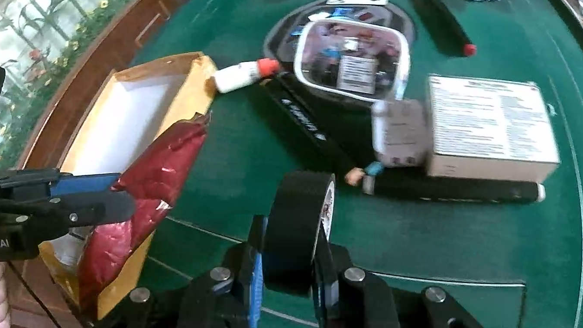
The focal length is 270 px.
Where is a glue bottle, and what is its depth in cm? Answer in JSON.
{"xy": [244, 75], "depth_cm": 27.7}
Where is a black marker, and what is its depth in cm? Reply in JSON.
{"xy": [312, 120], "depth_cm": 22.2}
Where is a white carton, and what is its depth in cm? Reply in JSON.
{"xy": [489, 129], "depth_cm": 13.8}
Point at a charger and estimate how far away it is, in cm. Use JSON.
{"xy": [400, 133], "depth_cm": 17.8}
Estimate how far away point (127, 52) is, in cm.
102.6
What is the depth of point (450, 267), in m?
0.142
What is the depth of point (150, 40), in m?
0.499
